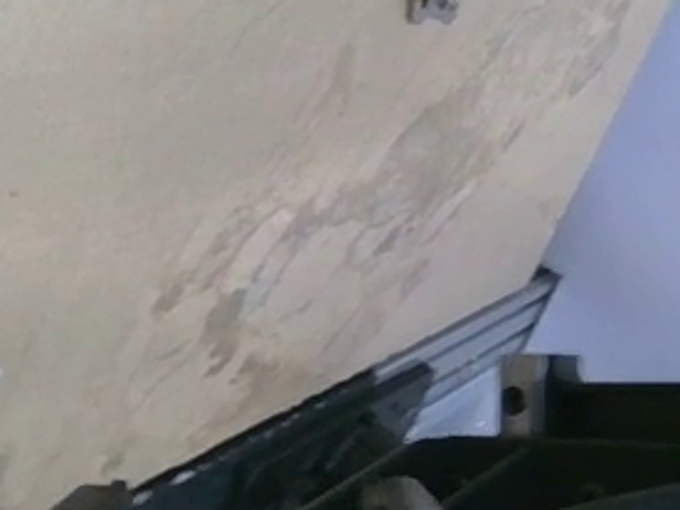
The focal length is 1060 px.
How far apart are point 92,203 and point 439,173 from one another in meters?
0.252

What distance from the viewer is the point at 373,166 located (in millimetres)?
476

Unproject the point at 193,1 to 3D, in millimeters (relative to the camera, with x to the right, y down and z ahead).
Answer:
(-44, -74, 316)

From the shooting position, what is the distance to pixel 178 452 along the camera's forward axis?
1.541 ft

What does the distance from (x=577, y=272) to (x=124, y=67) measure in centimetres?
58.1

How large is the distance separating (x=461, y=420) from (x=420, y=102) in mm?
399

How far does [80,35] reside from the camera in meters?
0.285

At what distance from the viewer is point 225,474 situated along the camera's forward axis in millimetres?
514

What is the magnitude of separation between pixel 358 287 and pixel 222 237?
0.145 meters

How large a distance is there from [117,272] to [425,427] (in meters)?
0.425

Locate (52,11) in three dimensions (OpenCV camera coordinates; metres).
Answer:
(-0.074, -0.062, 0.272)

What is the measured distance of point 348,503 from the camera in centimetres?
19.2

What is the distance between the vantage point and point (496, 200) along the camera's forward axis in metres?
0.639

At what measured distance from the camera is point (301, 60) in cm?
38.1

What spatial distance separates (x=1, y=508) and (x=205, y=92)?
0.547ft

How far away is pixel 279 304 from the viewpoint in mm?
473

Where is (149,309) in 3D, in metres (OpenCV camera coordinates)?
(-0.070, 0.020, 0.385)

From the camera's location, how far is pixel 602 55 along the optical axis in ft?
2.147
